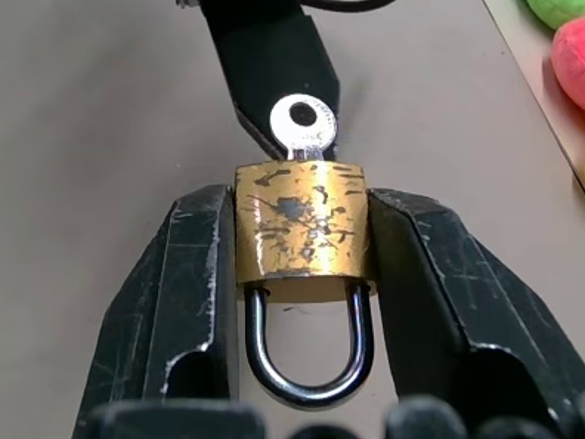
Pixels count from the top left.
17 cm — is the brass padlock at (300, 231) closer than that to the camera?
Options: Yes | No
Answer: Yes
